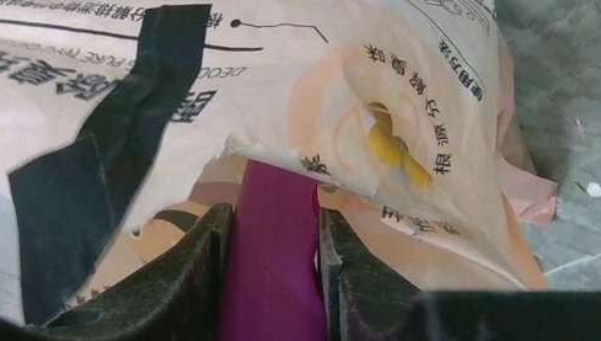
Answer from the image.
Is a magenta scoop handle visible? Answer yes or no. yes
Depth difference? point [338, 261] vs. point [118, 309]. In meters, please. Reply in plain English. 0.023m, approximately.
